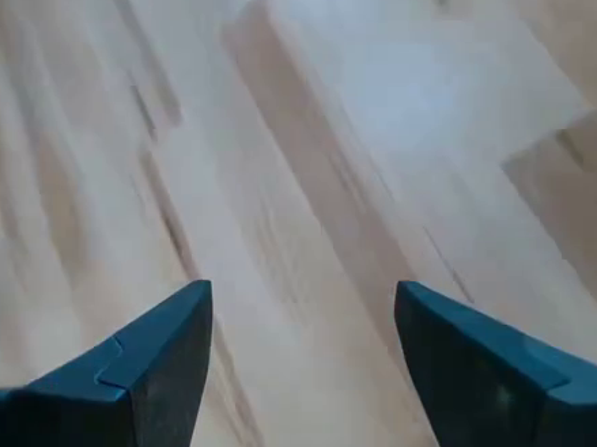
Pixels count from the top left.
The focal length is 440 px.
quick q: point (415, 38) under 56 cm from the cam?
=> Yes
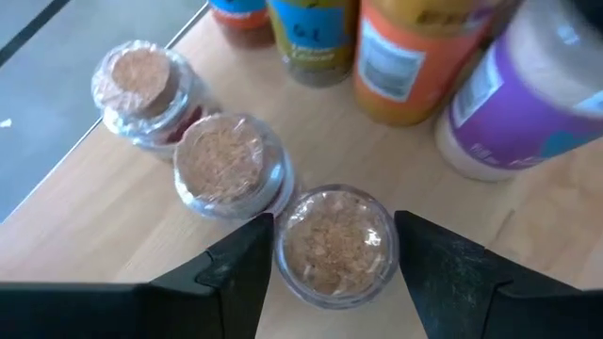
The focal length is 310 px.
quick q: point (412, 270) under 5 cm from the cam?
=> No
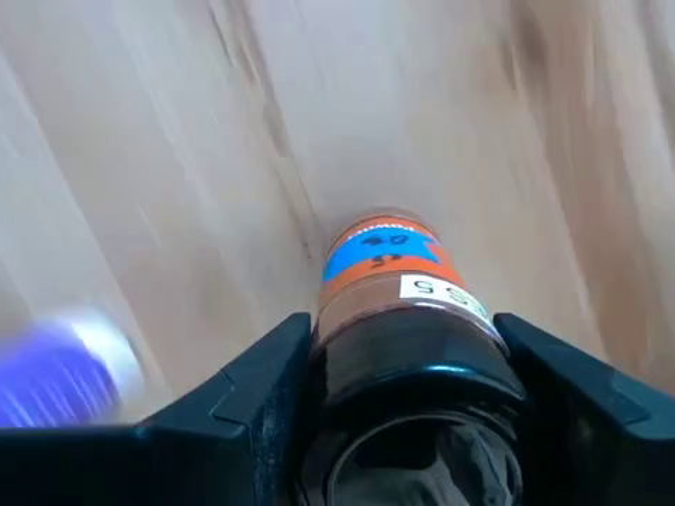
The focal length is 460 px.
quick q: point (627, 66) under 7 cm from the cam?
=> No
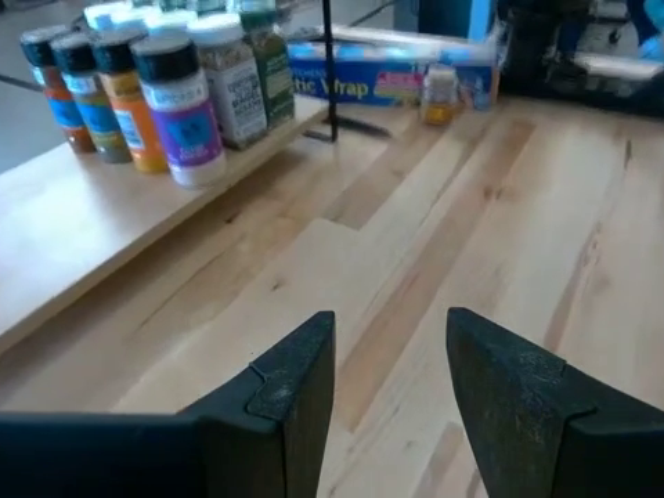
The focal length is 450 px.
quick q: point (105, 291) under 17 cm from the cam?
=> No
